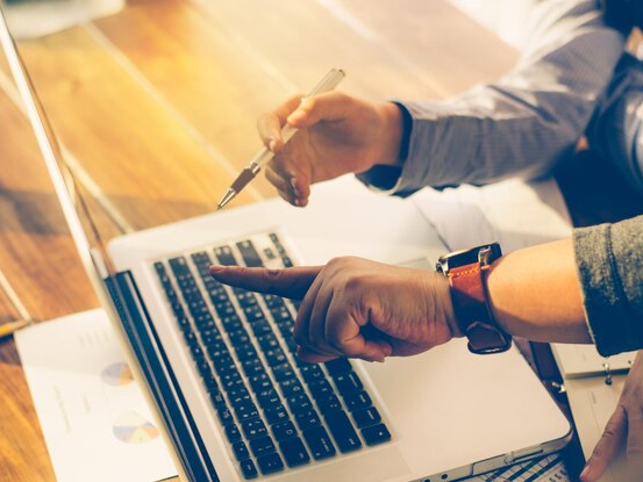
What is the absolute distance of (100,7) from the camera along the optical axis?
6.81 ft

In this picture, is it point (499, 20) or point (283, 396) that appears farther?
point (499, 20)

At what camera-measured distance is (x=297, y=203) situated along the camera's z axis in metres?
1.02

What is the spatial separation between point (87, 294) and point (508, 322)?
49 centimetres

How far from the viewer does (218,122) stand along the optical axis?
125 cm

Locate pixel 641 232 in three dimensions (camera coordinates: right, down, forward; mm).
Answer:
(259, -7, 707)

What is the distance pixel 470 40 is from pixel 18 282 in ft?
2.60

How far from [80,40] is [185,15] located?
18 cm

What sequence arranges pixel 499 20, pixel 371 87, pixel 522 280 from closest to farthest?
pixel 522 280, pixel 371 87, pixel 499 20

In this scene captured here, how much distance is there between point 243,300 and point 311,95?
0.82 ft

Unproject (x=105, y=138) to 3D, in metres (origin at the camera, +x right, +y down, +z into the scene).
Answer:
(-0.30, -0.14, 1.22)

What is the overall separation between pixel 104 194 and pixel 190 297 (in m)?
0.28

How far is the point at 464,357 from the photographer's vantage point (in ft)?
2.93

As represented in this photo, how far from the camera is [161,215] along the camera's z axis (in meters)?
1.11

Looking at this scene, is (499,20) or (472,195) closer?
(472,195)

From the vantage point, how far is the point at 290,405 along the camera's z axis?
0.82 meters

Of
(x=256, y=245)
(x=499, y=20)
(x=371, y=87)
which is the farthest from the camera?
(x=499, y=20)

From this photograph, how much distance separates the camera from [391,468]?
783mm

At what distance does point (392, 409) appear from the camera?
835mm

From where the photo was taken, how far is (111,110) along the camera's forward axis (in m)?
1.27

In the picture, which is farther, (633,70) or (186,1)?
(186,1)

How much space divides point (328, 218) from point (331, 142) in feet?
0.30

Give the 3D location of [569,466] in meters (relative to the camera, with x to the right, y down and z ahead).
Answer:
(0.23, 0.21, 0.80)
